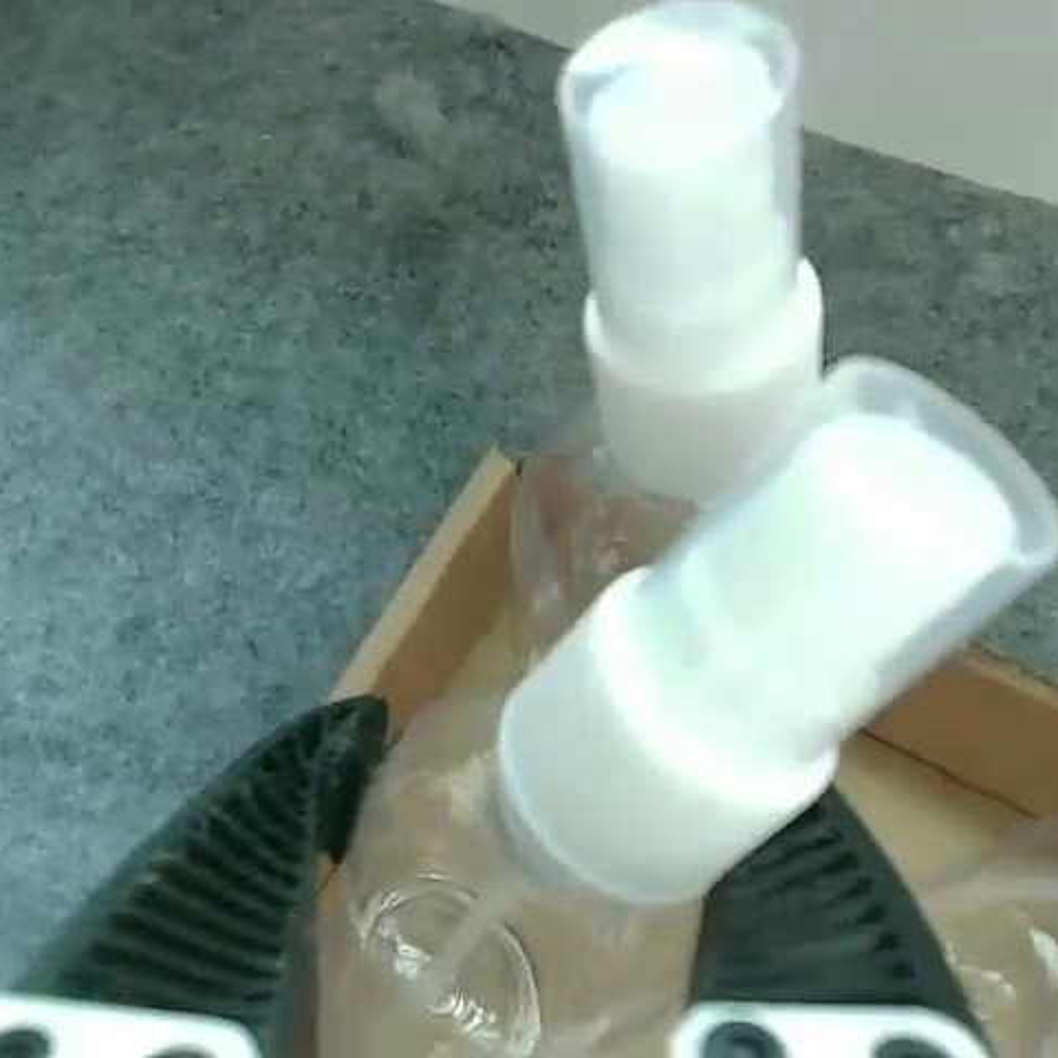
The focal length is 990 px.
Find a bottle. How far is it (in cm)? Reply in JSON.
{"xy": [704, 309], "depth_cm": 8.3}
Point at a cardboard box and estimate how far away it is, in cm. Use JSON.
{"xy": [988, 748], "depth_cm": 17.7}
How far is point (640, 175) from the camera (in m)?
0.075
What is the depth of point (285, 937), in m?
0.085
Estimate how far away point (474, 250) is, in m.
0.250
